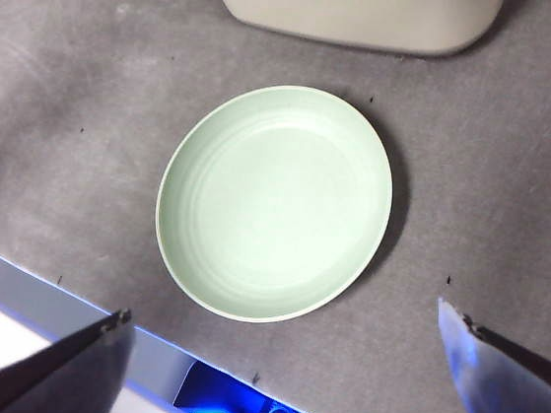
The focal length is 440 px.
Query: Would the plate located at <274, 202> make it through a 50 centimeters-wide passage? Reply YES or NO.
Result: YES
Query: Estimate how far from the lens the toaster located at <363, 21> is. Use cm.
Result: Roughly 34.5 centimeters from the viewpoint.
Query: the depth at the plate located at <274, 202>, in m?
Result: The plate located at <274, 202> sits about 0.373 meters away.
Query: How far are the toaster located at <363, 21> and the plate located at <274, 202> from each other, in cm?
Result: Looks like 15.7 centimeters.
